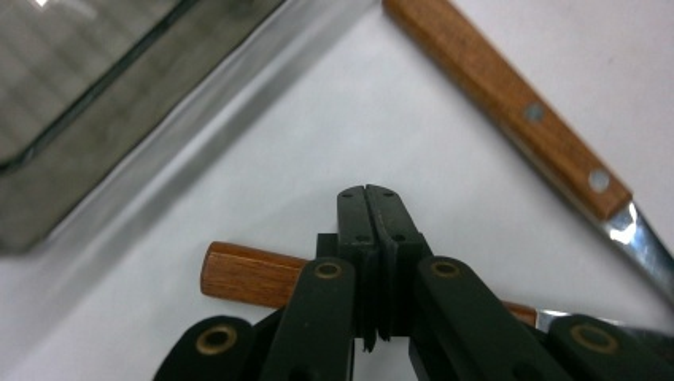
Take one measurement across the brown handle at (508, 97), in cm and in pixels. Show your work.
Real size ≈ 1.4 cm
Endpoints: (490, 116), (525, 82)
Size in the image = √((525 − 490)² + (116 − 82)²) = 49 px
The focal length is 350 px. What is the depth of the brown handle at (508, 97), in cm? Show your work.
Depth = focal length × real size / size in the image = 350 × 1.4 / 49 = 10.0 cm
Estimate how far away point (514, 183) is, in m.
0.113
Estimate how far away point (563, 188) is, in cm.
10.3
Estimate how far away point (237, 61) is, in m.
0.119
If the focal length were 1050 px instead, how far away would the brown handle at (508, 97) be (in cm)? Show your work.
Depth = focal length × real size / size in the image = 1050 × 1.4 / 49 = 30.0 cm
